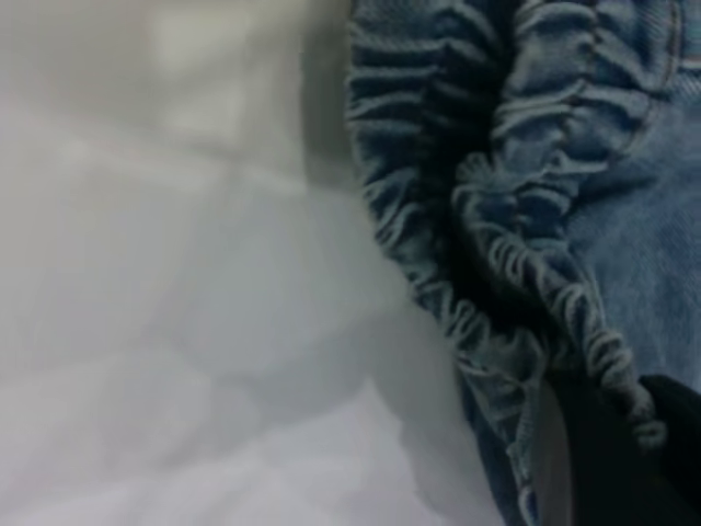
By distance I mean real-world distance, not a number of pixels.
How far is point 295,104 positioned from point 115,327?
6.5cm

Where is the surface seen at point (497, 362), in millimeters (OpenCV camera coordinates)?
(26, 17, 126)

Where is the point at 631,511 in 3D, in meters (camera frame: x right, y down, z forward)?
(0.033, 0.029, 0.081)

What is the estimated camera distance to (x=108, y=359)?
6.02 inches

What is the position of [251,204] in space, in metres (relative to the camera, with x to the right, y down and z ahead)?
(-0.025, -0.016, 0.158)

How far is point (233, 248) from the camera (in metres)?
0.16

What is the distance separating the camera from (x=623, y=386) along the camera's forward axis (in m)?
0.12

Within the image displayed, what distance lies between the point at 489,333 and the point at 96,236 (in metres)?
0.08

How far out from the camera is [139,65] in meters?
0.14

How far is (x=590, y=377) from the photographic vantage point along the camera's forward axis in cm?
11.8

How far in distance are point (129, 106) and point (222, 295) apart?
48 mm

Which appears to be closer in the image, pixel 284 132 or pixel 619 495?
pixel 619 495

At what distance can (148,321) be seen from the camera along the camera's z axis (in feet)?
0.51

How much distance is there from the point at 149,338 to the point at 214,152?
0.149 feet

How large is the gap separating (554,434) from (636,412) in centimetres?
1.4

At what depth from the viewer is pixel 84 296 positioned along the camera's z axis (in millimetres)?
146

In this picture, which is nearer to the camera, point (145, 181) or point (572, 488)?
point (572, 488)

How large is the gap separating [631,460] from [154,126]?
10.9cm

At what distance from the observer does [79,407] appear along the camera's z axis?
153 mm

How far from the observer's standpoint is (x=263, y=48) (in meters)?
0.15

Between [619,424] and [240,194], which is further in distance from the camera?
[240,194]
